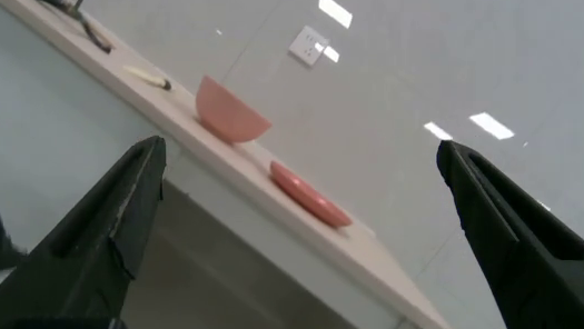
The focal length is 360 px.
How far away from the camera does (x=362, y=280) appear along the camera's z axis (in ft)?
1.49

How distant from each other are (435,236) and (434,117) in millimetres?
328

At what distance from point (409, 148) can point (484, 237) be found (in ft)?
3.14

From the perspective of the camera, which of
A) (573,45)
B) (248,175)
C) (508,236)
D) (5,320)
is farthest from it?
(573,45)

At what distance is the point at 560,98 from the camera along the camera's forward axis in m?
0.98

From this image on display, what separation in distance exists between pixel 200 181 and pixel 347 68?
0.68m

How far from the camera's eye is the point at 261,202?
45.4 centimetres

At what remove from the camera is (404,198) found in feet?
3.35

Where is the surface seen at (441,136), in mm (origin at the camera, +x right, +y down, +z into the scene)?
(405, -78, 1002)

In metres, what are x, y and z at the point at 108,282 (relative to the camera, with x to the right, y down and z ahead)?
(-0.042, 0.027, 0.081)

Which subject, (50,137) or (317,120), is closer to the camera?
(50,137)

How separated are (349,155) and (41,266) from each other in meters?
0.98

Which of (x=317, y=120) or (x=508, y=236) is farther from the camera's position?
(x=317, y=120)

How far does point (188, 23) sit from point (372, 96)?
1.887ft

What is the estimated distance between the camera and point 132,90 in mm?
459

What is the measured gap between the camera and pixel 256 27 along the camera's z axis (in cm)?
103.7

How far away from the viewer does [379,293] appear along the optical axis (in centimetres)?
45.3

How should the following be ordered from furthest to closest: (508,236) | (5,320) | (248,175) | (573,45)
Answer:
1. (573,45)
2. (248,175)
3. (508,236)
4. (5,320)

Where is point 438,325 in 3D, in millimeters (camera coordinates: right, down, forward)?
(181, 199, 457)

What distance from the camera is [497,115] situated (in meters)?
0.99

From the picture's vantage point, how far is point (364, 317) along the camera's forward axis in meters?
0.47

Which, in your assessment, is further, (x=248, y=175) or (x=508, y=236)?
(x=248, y=175)

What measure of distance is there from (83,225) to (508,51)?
3.764 feet
